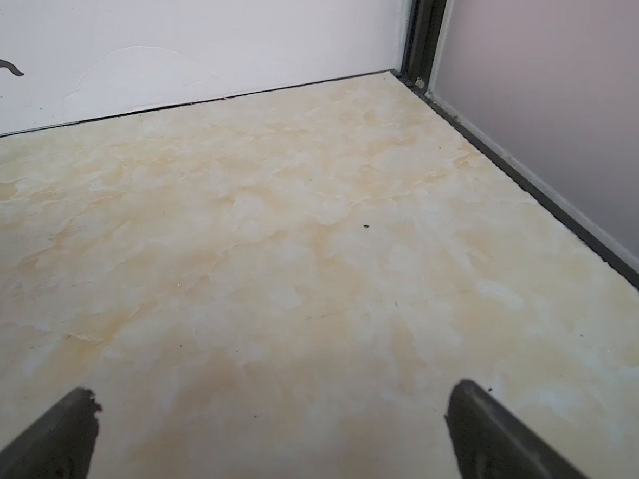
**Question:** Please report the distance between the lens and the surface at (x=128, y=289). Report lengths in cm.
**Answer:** Roughly 23.3 centimeters.

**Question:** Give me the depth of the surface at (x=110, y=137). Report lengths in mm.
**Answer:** Roughly 353 millimeters from the viewpoint.

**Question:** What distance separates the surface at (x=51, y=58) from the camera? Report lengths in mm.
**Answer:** About 364 millimeters from the camera.

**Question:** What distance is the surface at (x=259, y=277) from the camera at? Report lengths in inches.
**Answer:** 9.6 inches.

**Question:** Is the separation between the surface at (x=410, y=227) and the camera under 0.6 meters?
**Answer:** Yes.

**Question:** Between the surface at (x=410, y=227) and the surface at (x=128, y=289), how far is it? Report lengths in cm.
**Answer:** Roughly 20.2 centimeters in a straight line.

